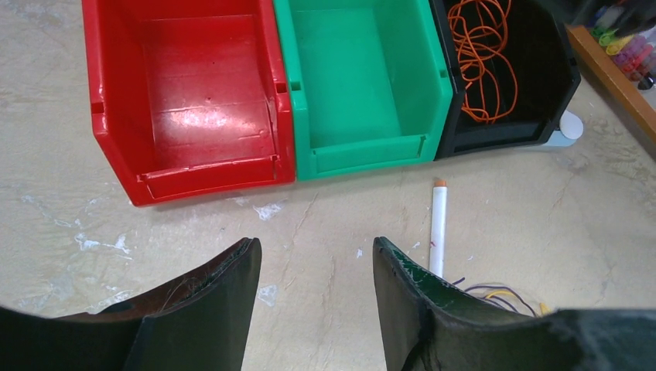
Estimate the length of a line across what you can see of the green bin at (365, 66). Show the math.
Physical size ≈ 11.9 cm
Opposite edges: (290, 90), (446, 68)
Apparent size = √((446 - 290)² + (90 - 68)²) = 158 px
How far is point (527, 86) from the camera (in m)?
0.315
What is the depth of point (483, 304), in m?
0.079
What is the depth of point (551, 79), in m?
0.291
